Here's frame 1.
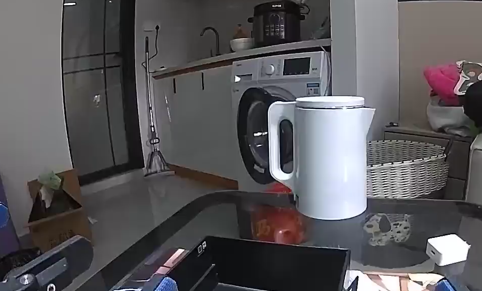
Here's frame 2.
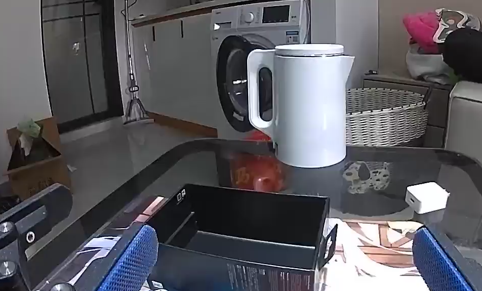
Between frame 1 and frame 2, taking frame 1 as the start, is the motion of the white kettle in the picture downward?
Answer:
no
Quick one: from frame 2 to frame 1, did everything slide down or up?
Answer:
down
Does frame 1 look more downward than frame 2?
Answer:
no
